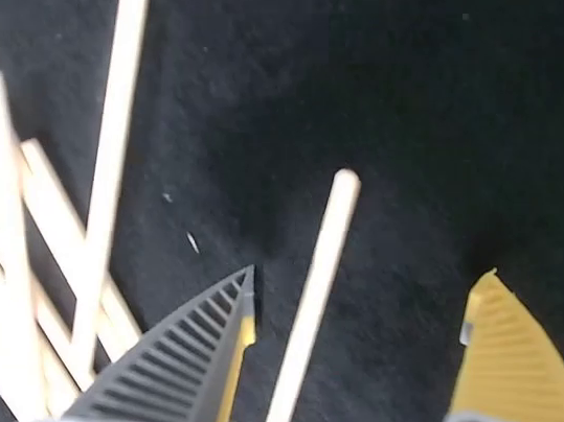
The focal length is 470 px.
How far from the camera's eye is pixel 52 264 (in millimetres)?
140

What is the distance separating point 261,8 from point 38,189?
0.077m

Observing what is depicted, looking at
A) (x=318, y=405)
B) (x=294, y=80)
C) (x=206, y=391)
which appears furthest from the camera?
(x=318, y=405)

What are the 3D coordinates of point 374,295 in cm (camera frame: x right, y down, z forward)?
(2.6, 2.4, 13.5)

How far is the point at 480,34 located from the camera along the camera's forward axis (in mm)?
109

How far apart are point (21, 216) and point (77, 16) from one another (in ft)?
0.190

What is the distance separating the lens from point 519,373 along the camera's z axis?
0.089m

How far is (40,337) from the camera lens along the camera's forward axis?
14.7cm

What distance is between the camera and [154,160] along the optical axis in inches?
4.97

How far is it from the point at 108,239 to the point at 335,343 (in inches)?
2.85

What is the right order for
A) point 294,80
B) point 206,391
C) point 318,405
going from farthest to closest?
point 318,405 > point 294,80 > point 206,391

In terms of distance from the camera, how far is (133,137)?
0.409 ft

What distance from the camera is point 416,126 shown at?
4.62 inches

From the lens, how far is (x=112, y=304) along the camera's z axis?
0.140 metres

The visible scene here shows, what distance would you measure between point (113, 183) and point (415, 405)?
11.2 centimetres

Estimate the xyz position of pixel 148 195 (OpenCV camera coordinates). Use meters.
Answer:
(-0.037, -0.004, 0.130)

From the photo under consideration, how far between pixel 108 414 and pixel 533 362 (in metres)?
0.078

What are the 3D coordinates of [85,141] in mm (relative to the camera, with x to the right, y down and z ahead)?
(-52, -18, 126)

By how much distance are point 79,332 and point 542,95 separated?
0.142 m

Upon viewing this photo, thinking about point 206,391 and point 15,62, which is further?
point 15,62

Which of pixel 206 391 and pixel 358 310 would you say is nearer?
pixel 206 391

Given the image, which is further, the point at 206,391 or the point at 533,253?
the point at 533,253

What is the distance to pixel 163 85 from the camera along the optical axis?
119 millimetres
